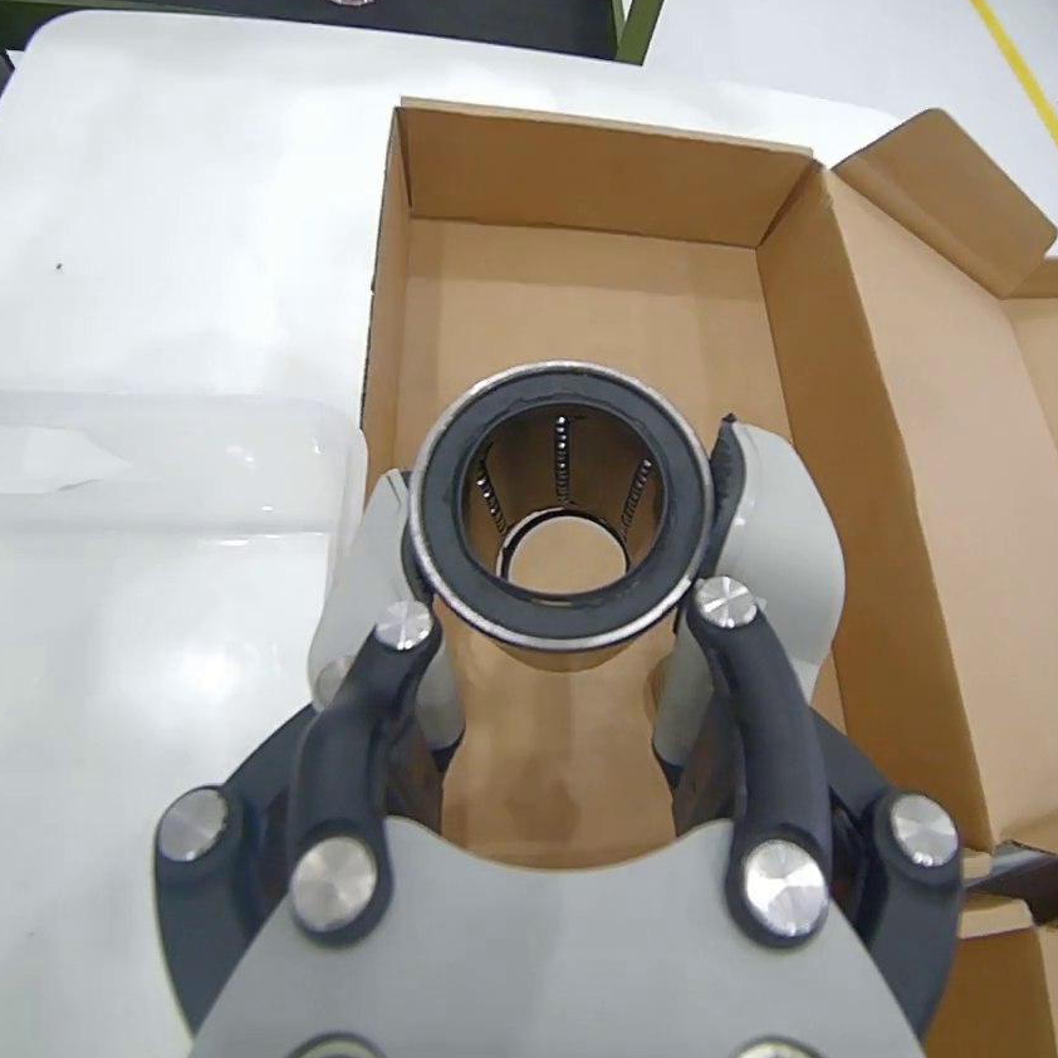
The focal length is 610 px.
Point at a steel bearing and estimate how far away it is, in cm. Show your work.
Pixel: (563, 391)
Edges: (410, 510), (714, 510)
Apparent size = 714 − 410 = 304 px
True size ≈ 5.2 cm
Depth = focal length × true size / apparent size = 610 × 5.2 / 304 = 10.4 cm
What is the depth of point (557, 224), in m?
0.337
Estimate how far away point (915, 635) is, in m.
0.232
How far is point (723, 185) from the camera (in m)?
0.318
